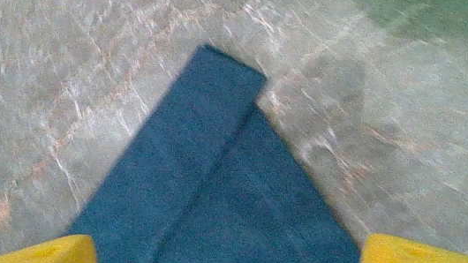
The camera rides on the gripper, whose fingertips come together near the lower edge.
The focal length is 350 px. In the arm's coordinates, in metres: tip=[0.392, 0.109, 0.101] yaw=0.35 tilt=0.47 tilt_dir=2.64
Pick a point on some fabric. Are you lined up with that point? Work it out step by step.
Fabric: pixel (218, 240)
Spot straight below the gripper: (280, 175)
Gap right in the image ≈ -0.033 m
Gap up in the image ≈ -0.038 m
Image right, in the arm's axes = (cos(yaw), sin(yaw)) = (cos(0.35), sin(0.35)) = (0.939, 0.343)
Image up, in the arm's axes = (-sin(yaw), cos(yaw)) = (-0.343, 0.939)
Move = gap right × image right + gap up × image up = -0.033 × (0.939, 0.343) + (-0.038) × (-0.343, 0.939) = (-0.018, -0.047) m
Target = tip + move = (0.392, 0.109) + (-0.018, -0.047) = (0.374, 0.062) m
Length of the move = √((-0.018)² + (-0.047)²) = 0.050 m
Lined up (within 0.02 m)? 0.050 ≥ 0.02, so no
